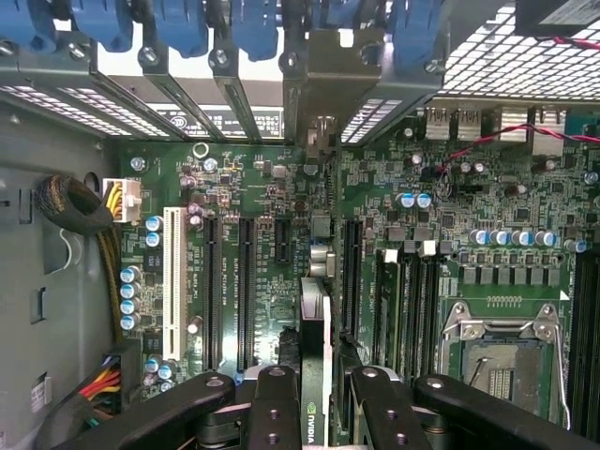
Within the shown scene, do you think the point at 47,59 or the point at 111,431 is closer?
the point at 111,431

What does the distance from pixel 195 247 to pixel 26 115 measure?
102mm

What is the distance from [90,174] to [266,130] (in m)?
0.099

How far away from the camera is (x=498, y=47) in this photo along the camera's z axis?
126 mm

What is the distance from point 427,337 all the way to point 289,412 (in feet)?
0.531

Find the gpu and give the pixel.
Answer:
[311,323]

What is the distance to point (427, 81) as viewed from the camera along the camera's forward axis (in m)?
0.108

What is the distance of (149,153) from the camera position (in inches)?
8.37

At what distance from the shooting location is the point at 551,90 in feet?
0.553

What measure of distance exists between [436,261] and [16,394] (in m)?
0.210

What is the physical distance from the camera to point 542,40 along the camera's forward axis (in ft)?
0.394

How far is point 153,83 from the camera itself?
11.8cm

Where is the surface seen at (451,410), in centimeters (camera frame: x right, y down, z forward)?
(3.7, 4.4, 9.0)

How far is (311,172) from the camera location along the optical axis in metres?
0.215

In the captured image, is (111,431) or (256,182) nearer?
(111,431)

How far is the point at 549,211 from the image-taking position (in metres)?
0.222

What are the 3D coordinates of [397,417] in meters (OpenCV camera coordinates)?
(0.022, 0.042, 0.081)

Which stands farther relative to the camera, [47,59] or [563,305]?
[563,305]

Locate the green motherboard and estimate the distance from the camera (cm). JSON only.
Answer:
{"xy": [272, 197], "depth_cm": 21.7}
